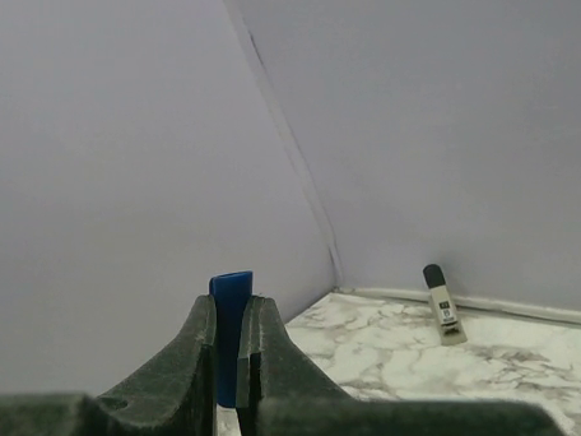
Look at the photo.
camera depth of the spot at pixel (351, 117): 81.4cm
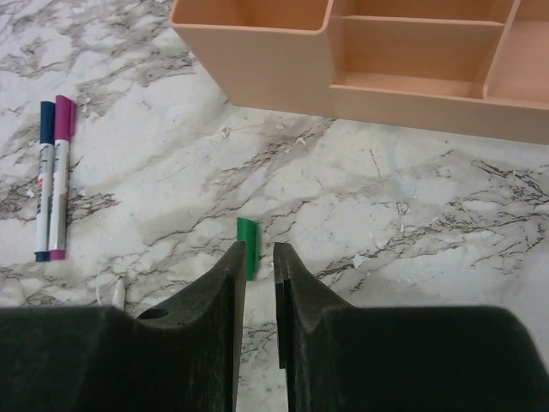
camera depth of the spot at pixel (337, 359): 3.2cm
